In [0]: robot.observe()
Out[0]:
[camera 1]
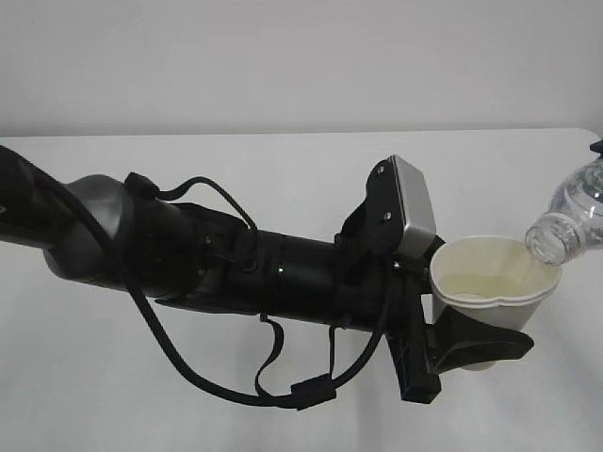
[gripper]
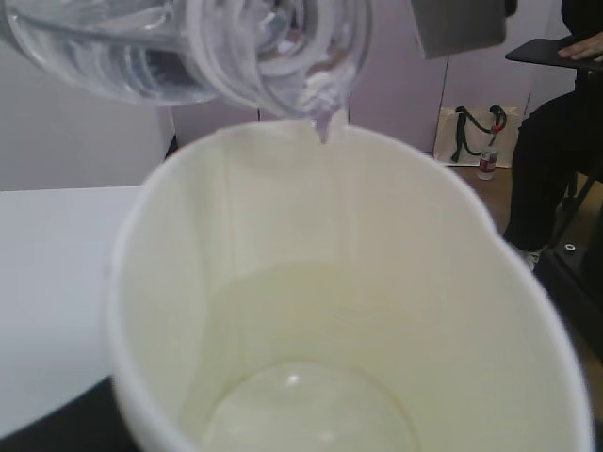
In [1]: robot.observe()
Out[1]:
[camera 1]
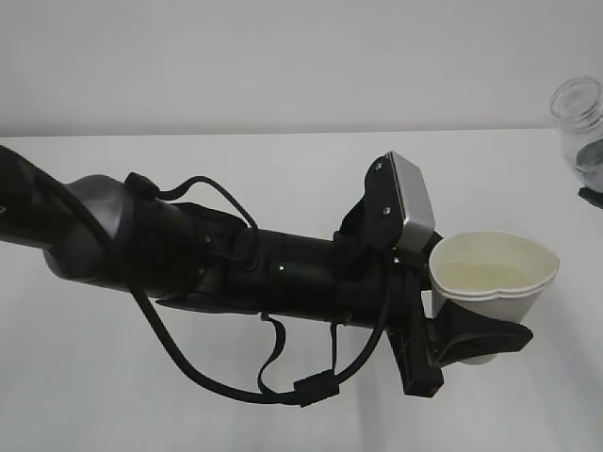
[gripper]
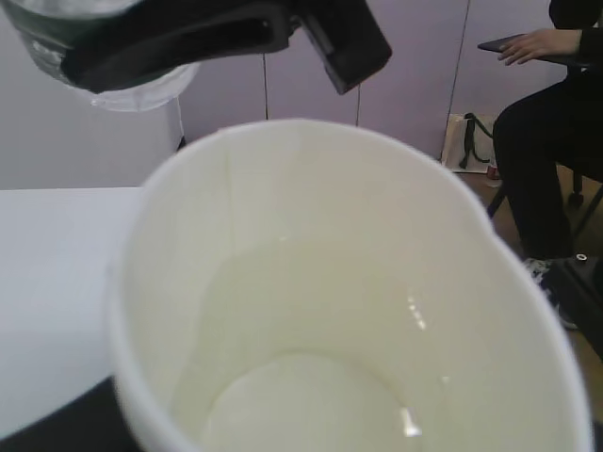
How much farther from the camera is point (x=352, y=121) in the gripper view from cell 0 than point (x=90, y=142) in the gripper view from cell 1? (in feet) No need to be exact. 3
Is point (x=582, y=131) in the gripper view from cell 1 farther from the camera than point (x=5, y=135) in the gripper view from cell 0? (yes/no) Yes.
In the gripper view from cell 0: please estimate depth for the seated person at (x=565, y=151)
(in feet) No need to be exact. 4
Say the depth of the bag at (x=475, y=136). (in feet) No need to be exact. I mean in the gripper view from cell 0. 7
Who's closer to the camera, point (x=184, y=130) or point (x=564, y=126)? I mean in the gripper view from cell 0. point (x=564, y=126)
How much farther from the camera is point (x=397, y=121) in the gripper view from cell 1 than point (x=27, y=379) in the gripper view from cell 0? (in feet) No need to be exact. 6
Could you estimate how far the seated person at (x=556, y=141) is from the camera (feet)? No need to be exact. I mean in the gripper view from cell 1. 4
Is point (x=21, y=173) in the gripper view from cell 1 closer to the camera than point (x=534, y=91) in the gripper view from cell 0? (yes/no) Yes.
